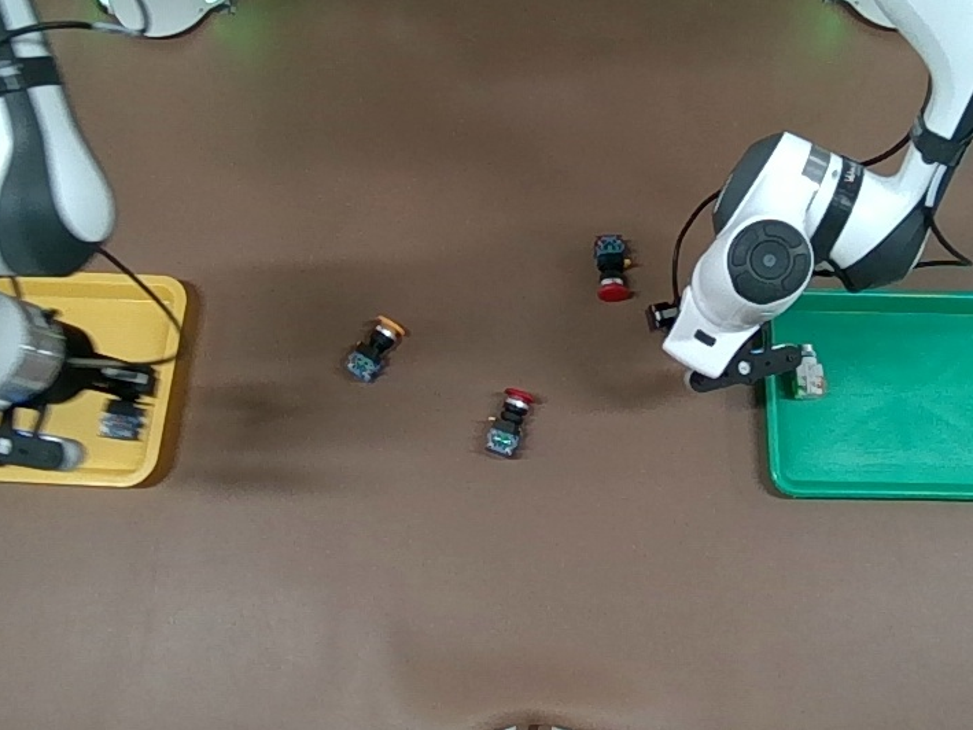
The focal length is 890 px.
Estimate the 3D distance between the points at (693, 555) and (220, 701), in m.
0.549
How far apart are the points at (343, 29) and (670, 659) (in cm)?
94.0
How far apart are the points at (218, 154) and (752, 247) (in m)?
0.785
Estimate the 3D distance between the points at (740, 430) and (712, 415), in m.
0.037
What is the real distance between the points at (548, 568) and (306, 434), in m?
0.329
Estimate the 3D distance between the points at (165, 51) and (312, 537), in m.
0.727
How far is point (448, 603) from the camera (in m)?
1.010
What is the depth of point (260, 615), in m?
1.009
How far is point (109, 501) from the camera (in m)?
1.051
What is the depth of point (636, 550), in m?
1.026
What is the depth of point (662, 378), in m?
1.103
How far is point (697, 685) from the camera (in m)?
0.974
